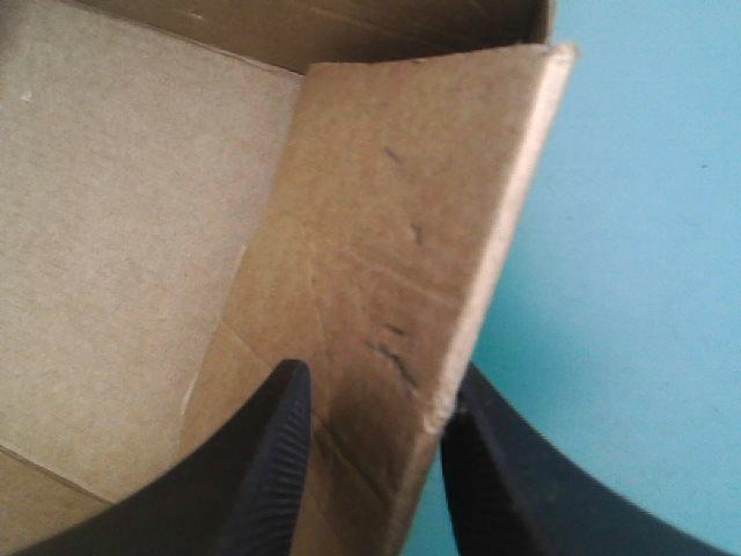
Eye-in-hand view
### In which direction and by how much should the end effector translate sideways to align with the box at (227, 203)?
A) 5.3 centimeters to the right
B) 5.3 centimeters to the left
B

### How far ahead of the fingertips is the box, measured along the gripper's pointing direction?
A) 9.7 centimeters
B) 13.9 centimeters
C) 6.8 centimeters
D) 4.8 centimeters
A

